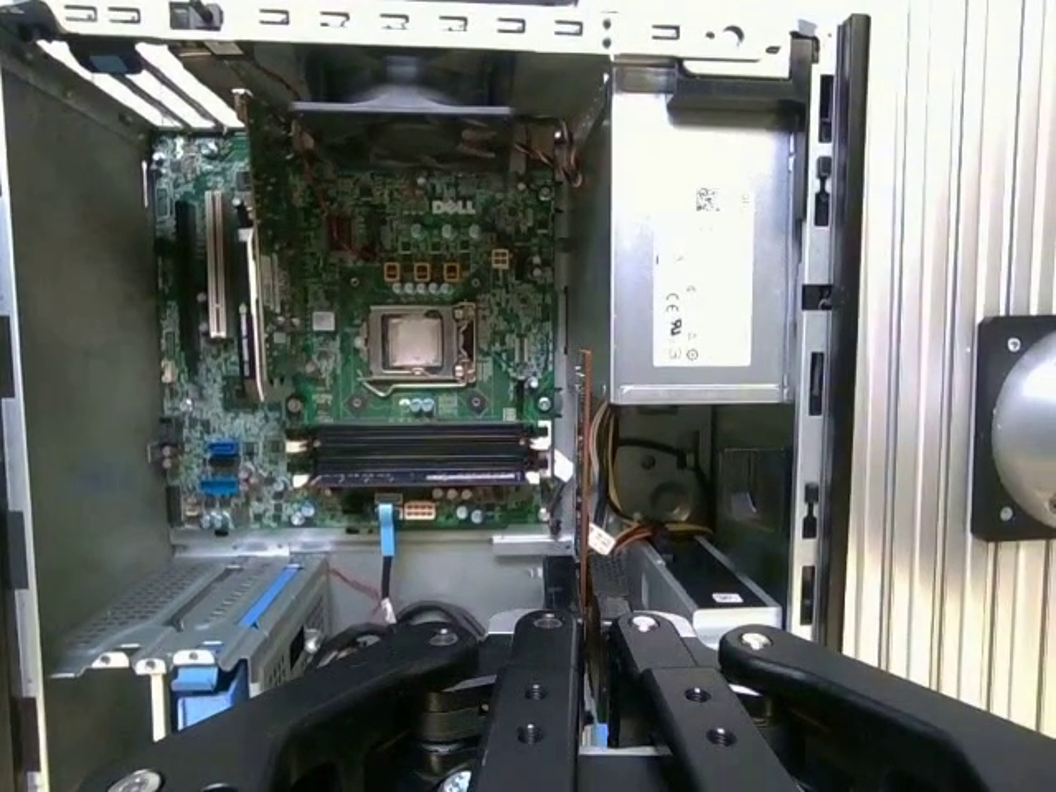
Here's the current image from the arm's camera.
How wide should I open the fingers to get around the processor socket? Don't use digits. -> two inches
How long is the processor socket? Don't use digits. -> three inches
